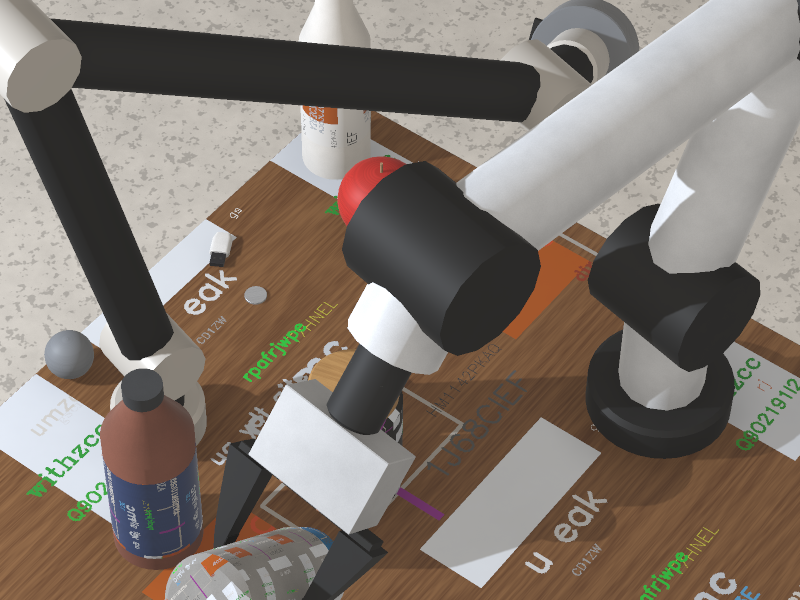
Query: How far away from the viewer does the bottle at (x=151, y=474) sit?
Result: Depth: 1.84 meters.
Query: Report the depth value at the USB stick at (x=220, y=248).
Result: I'd say 2.13 meters.
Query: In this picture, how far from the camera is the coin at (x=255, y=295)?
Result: Its depth is about 2.11 meters.
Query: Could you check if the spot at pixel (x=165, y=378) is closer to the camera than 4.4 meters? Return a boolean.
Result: true
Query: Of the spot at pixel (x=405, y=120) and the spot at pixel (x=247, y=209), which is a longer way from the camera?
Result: That would be the spot at pixel (x=405, y=120).
